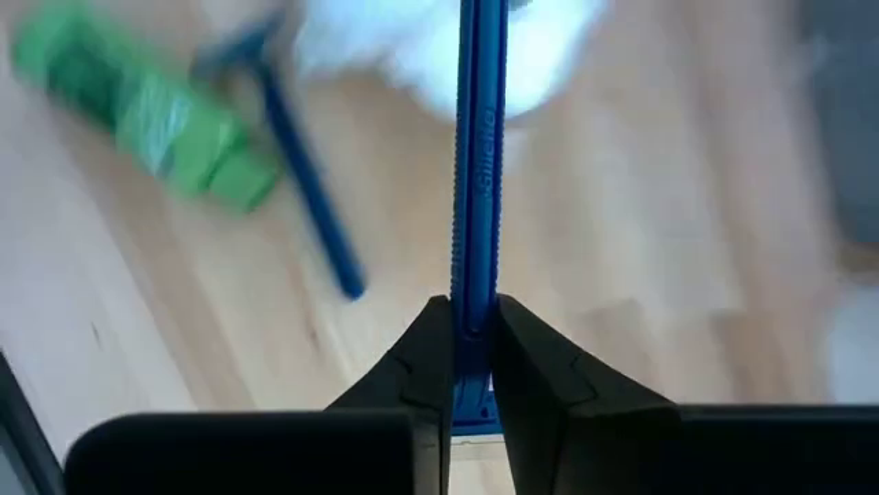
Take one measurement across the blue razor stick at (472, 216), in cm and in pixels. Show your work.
True span ~ 1.0 cm
Edges: (453, 216), (499, 217)
Span in pixels = sqrt((499 - 453)**2 + (217 - 216)**2) = 46 px
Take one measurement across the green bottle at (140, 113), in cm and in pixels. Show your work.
True span ~ 3.4 cm
Edges: (118, 142), (174, 69)
Span in pixels = sqrt((174 - 118)**2 + (142 - 69)**2) = 92 px
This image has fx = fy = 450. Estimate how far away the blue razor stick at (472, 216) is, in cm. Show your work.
Depth = focal length * true span / span in pixels = 450 * 1.0 / 46 = 9.8 cm
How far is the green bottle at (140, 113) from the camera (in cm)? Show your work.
Depth = focal length * true span / span in pixels = 450 * 3.4 / 92 = 16.6 cm
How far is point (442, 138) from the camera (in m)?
0.189
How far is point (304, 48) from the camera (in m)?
0.182
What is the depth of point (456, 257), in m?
0.102
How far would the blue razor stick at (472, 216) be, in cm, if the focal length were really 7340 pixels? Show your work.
Depth = focal length * true span / span in pixels = 7340 * 1.0 / 46 = 159.6 cm
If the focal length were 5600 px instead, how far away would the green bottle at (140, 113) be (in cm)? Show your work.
Depth = focal length * true span / span in pixels = 5600 * 3.4 / 92 = 207.0 cm
